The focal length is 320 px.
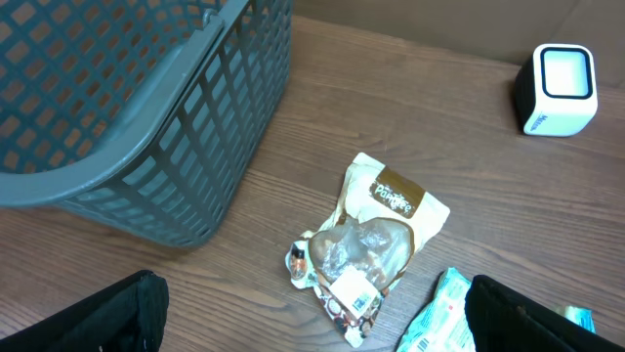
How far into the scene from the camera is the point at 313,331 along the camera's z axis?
0.386 metres

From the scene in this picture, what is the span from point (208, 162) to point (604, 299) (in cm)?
50.8

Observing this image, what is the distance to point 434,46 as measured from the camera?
623 mm

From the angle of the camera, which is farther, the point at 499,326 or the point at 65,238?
the point at 65,238

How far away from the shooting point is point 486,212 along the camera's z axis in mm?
456

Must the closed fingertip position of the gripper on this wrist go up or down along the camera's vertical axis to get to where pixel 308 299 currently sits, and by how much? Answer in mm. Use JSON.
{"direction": "down", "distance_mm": 122}

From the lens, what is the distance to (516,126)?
527 mm

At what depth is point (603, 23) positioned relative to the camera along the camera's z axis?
1.627ft

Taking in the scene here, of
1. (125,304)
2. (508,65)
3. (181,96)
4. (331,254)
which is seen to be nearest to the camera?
(125,304)

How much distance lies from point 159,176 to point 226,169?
11.6 centimetres

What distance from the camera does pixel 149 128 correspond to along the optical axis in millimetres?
204

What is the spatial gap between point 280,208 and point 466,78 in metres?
0.417

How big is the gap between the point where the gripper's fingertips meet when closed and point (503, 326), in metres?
0.051

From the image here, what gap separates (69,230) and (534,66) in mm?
739

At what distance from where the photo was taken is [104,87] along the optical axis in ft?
1.550

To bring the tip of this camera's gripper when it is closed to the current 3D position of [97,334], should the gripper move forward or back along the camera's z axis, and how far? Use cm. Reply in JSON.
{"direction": "back", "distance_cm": 2.6}

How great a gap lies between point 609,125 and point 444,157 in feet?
0.965

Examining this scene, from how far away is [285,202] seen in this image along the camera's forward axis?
1.532 ft

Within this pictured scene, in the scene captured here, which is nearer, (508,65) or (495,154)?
(495,154)

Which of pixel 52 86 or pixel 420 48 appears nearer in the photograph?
pixel 52 86

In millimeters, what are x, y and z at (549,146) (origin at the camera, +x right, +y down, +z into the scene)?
(381, -50, 508)

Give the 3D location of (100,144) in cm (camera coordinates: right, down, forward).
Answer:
(-32.5, -5.0, 47.8)

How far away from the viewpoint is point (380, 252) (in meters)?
0.402

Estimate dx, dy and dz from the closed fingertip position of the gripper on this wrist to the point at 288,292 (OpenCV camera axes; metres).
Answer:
(-0.032, 0.115, 0.313)

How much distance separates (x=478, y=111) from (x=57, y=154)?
0.641m

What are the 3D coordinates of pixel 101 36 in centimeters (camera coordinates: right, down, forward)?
(-30.3, -20.0, 44.7)

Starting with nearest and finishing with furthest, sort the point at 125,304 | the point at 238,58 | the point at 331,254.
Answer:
the point at 125,304 < the point at 238,58 < the point at 331,254
